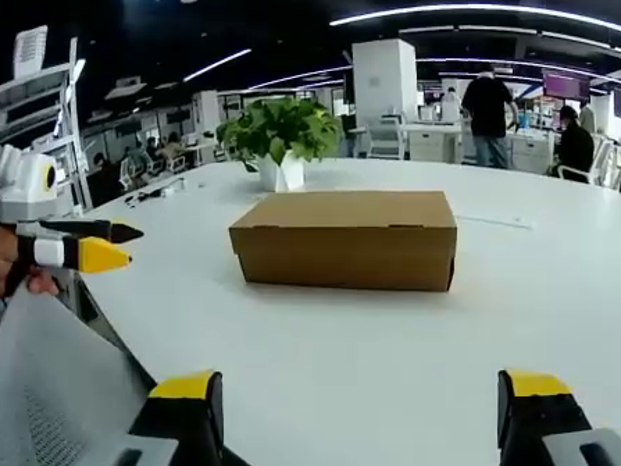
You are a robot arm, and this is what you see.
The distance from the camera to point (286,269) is 0.4 metres.
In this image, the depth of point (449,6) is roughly 2.9 metres.
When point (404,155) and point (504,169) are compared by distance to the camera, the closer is point (504,169).
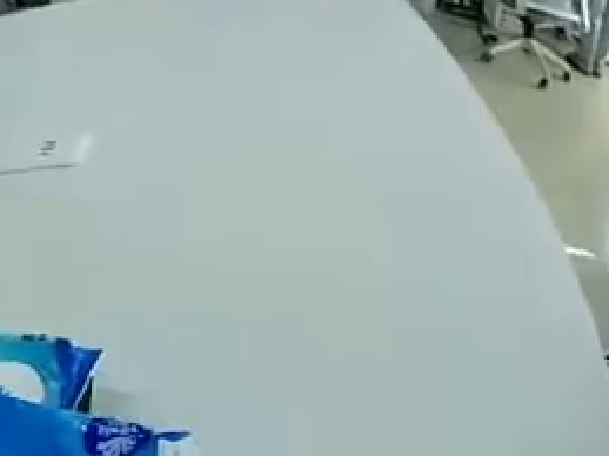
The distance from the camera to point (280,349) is 0.3 metres.
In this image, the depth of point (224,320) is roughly 0.3 metres.
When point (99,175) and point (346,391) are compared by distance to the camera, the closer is point (346,391).
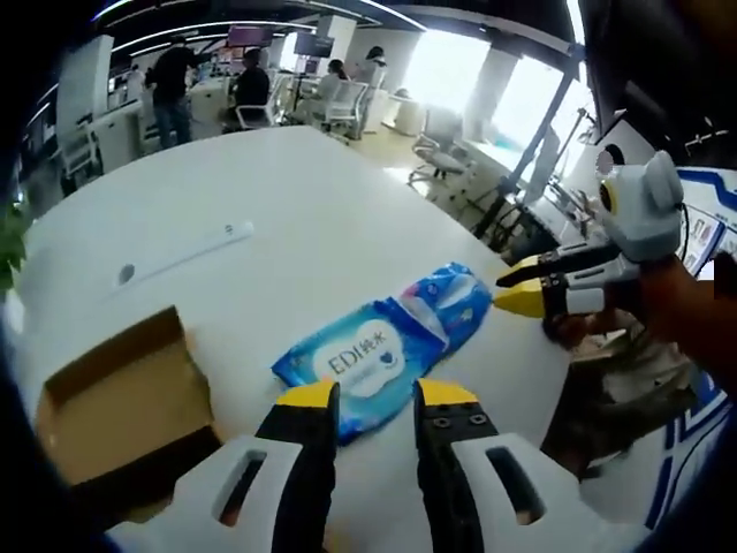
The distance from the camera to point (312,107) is 2.3 metres.
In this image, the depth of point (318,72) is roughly 2.5 metres.
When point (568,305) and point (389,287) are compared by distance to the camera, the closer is point (568,305).
